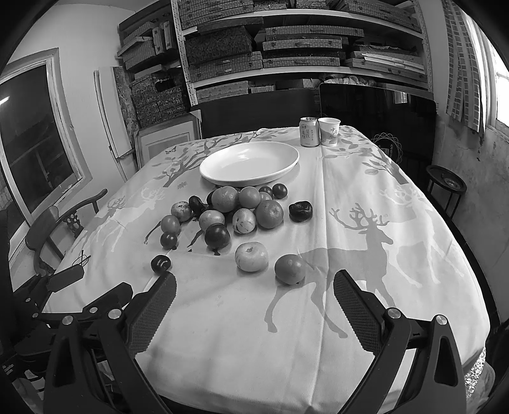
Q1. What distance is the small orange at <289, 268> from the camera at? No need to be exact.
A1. It's roughly 9 inches from the lens.

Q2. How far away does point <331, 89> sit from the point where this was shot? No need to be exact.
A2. 39 inches.

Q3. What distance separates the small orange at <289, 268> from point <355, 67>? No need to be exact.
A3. Somewhere around 55 inches.

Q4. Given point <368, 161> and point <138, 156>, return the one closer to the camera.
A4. Pretty sure it's point <368, 161>.

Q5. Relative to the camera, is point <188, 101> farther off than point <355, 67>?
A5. Yep

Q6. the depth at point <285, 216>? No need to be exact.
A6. Roughly 14 inches.

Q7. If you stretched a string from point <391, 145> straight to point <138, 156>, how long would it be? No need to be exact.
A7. Just about 80 inches.

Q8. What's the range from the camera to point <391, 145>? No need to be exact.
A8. 43 inches or so.

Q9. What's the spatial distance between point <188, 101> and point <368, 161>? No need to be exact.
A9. approx 56 inches

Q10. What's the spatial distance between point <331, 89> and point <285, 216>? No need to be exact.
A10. They're about 44 inches apart.

